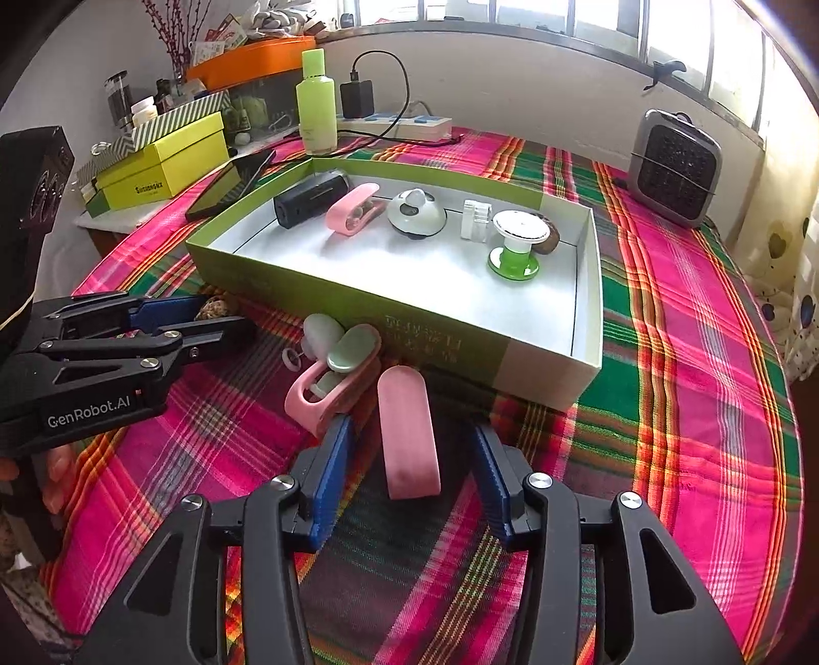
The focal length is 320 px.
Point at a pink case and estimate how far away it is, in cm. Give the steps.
Position in the image: (409, 429)
Opposite edges: (381, 435), (433, 428)
Span in pixels = √((433 − 381)² + (435 − 428)²) = 52 px
Actual span ≈ 1.8 cm
Depth = focal length × actual span ÷ span in pixels = 320 × 1.8 ÷ 52 = 11.1 cm
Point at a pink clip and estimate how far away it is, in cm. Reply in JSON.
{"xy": [328, 389], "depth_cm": 12.1}
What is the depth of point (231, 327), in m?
0.134
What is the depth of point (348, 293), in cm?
12.8
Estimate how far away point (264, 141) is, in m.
0.468
